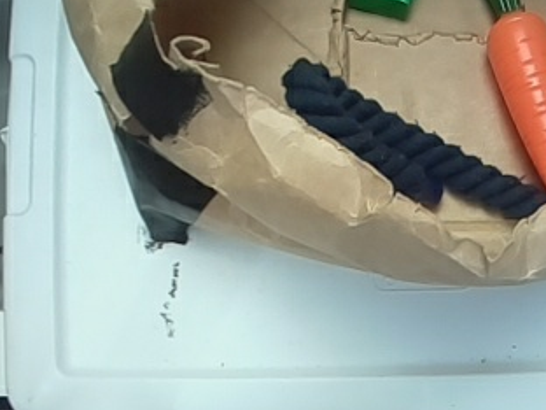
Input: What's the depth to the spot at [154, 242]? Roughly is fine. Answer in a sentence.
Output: Measured from the camera, the spot at [154, 242] is 0.29 meters away.
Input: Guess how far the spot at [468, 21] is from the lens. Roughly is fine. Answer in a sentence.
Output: By my estimate, the spot at [468, 21] is 0.29 meters from the camera.
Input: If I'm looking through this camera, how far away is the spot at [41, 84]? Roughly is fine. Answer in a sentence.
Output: Seen from the camera, the spot at [41, 84] lies at a depth of 0.32 meters.
